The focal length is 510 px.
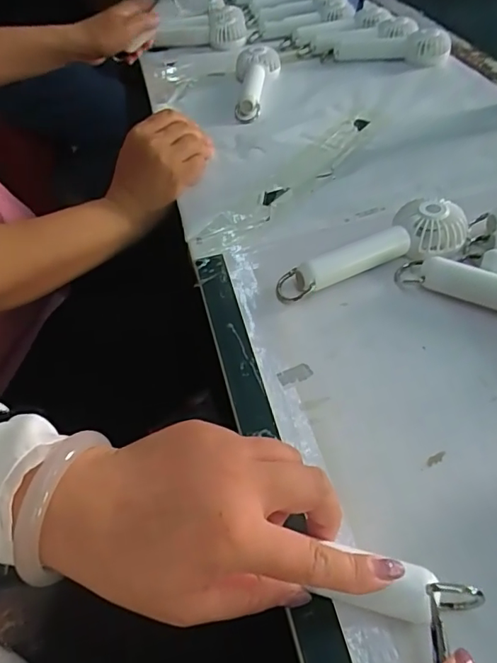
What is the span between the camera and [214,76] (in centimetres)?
70.6

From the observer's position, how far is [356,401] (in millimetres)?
336

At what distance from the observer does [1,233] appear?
0.427 metres

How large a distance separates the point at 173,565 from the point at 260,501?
0.144 feet

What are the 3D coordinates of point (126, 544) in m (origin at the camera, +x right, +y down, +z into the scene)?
(-0.050, 0.087, 0.210)

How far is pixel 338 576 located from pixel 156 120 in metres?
0.447

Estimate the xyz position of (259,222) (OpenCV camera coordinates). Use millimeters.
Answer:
(10, -102, 476)

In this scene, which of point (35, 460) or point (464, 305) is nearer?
point (35, 460)

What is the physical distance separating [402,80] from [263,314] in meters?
0.444

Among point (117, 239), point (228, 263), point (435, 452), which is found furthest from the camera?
point (117, 239)

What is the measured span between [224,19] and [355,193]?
18.06 inches

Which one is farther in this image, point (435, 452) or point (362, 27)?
point (362, 27)

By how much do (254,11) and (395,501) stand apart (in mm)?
855

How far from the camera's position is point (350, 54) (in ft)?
2.316

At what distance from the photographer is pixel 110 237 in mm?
489

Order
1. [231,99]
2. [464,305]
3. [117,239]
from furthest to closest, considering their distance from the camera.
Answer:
[231,99], [117,239], [464,305]

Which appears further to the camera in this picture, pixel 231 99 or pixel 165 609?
pixel 231 99

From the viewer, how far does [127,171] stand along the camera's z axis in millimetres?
508

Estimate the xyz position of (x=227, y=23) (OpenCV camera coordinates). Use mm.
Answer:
(-31, -461, 765)

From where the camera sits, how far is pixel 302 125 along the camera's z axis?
1.941 feet

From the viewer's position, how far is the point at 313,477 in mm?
240

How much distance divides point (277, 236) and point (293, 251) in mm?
28

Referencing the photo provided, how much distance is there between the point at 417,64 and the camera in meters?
0.679
